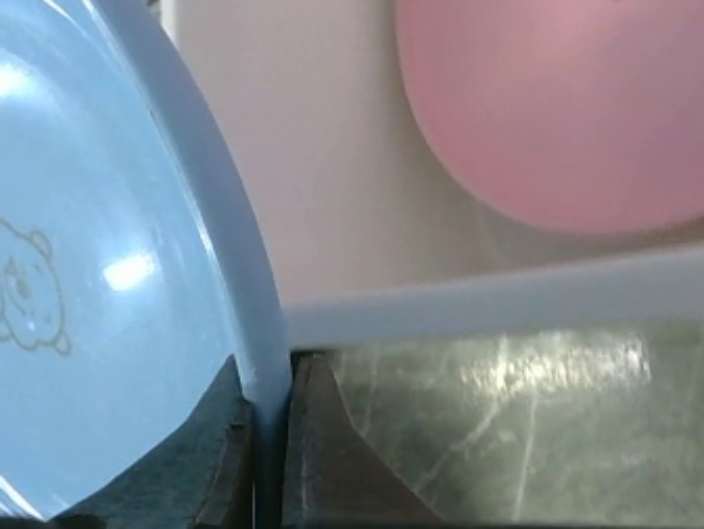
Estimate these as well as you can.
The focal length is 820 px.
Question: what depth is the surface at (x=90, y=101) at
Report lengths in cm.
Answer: about 14.9 cm

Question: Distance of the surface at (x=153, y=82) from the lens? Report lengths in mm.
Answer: about 107 mm

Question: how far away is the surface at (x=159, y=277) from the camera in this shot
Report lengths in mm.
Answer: about 157 mm

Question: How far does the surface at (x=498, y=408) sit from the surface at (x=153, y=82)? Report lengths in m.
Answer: about 0.301 m

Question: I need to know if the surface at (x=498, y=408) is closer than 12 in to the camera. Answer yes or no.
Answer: no

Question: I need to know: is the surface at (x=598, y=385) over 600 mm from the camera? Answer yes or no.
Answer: no

